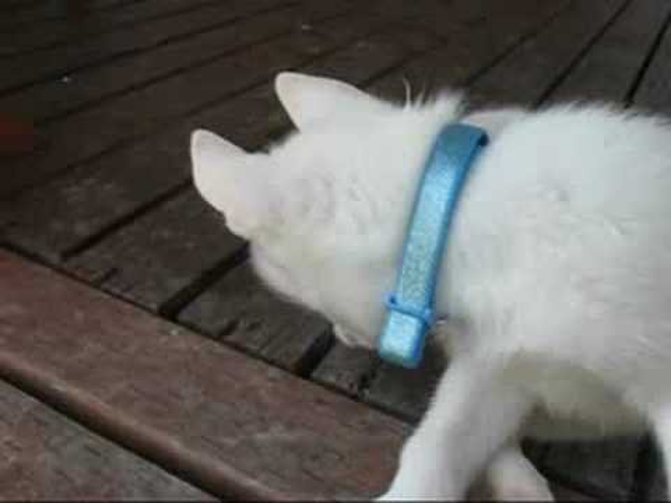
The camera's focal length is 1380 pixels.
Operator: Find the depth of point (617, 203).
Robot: Approximately 540 mm.
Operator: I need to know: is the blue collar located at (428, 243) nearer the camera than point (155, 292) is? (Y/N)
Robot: Y.
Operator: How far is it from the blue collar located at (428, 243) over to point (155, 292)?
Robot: Approximately 165 mm.
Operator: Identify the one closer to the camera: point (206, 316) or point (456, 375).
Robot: Point (456, 375).
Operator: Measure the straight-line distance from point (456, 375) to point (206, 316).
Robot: Approximately 136 mm.
